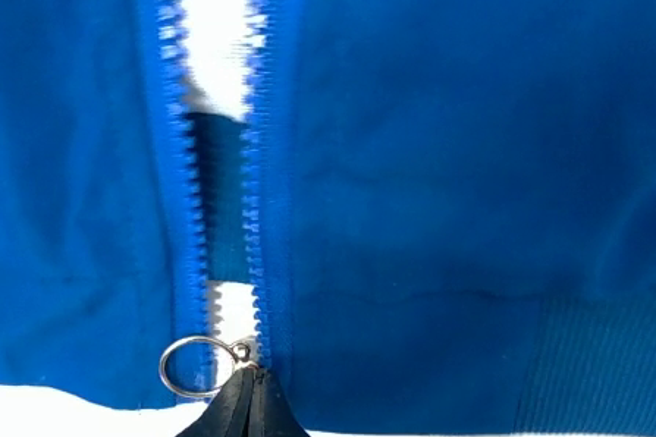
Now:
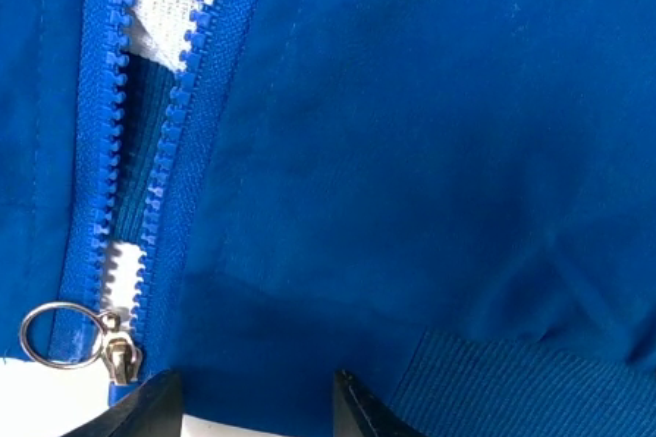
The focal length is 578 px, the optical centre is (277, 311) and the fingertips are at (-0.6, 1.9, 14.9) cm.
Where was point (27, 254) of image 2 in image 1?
[139, 314]
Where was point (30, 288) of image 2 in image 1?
[148, 342]
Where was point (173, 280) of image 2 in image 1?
[287, 306]
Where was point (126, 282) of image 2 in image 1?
[243, 315]
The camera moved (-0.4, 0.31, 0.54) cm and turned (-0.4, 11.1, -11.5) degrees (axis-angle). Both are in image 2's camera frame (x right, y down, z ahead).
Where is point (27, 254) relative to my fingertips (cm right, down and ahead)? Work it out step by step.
Same point in image 1: (139, 314)
Lens distortion: small
Without the rotation = (139, 314) rotated by (0.4, -11.1, 11.5) degrees = (17, 269)
Disparity in y = 269 - 254 = 15 px
Pixels from centre = 269 - 311 = -42 px
Depth = (focal length * move down - pixels from centre * move ahead) / disparity = (578 * 0.31 - (-42) * 0.54) / 15 = (179.18 - (-22.68)) / 15 = 201.86 / 15 = 13.5 cm
Right of the camera = (x - centre x) * depth / focal length = (27 - 277) * 13.5 / 578 = -5.8 cm
Down from the camera = (y - centre y) * depth / focal length = (254 - 311) * 13.5 / 578 = -1.3 cm
From the fingertips = (right, down, depth) - fingertips = (-5.8, -1.3, 13.5) - (-0.6, 1.9, 14.9) = (-5.2, -3.2, -1.4) cm
Between the fingers? no
